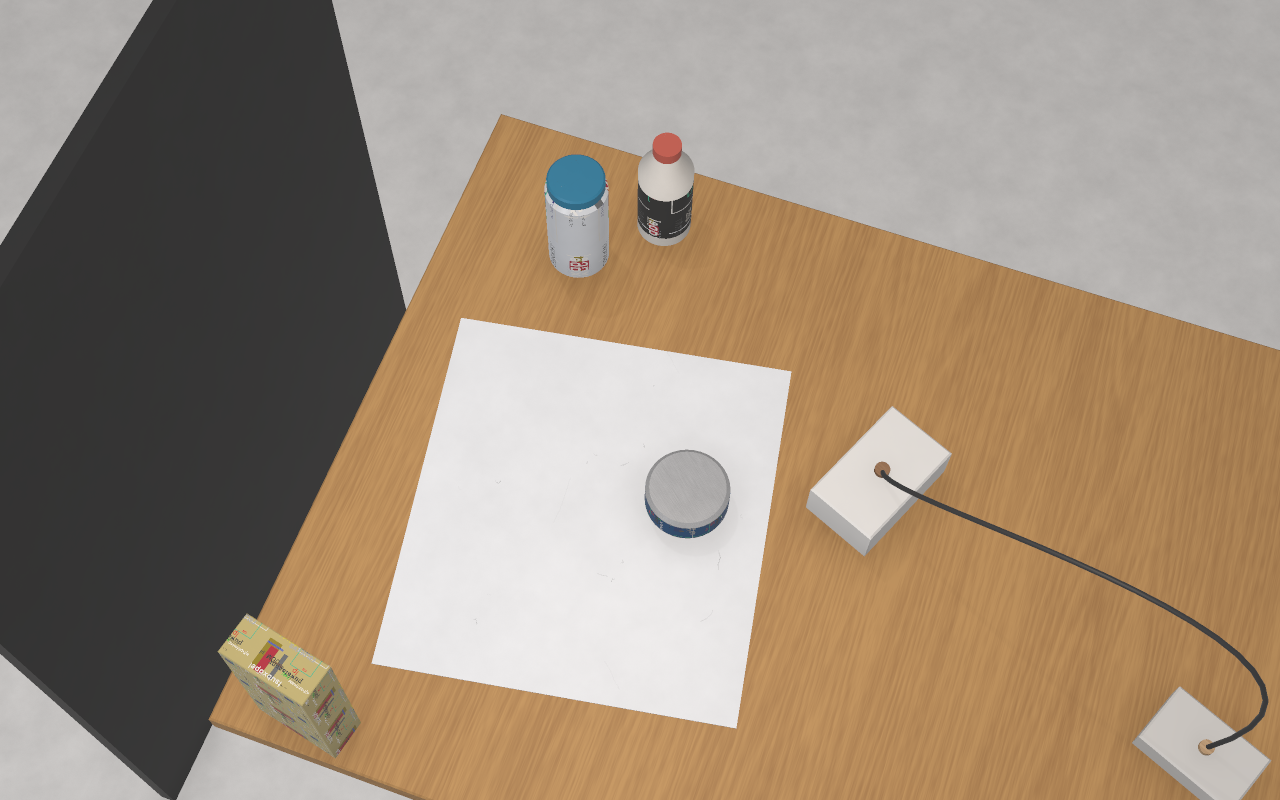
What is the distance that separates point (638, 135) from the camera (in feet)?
8.52

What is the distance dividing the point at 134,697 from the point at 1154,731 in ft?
3.68

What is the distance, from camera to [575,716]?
5.096ft

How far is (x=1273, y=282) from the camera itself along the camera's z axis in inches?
98.05

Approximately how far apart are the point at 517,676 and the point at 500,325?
1.264ft

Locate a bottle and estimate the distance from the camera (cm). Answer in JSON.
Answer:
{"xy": [665, 192], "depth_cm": 169.1}

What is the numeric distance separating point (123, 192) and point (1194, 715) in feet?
3.62

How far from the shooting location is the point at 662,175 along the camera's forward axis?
1.68 meters

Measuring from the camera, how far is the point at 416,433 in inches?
66.22

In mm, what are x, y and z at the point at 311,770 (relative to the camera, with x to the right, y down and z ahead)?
(-432, 487, 2146)

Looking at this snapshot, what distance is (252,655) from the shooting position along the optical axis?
1389 mm

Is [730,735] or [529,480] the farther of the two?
[529,480]

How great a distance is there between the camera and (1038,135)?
8.549 ft

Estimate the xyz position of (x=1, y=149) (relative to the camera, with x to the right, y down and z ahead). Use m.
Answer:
(-1.006, -0.395, 2.573)

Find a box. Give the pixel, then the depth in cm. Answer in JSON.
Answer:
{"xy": [290, 685], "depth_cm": 137.8}

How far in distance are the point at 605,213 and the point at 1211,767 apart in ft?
2.60

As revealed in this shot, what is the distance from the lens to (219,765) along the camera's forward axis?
7.048 feet

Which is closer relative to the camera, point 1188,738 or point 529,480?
point 1188,738

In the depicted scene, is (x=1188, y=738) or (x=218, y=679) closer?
(x=1188, y=738)
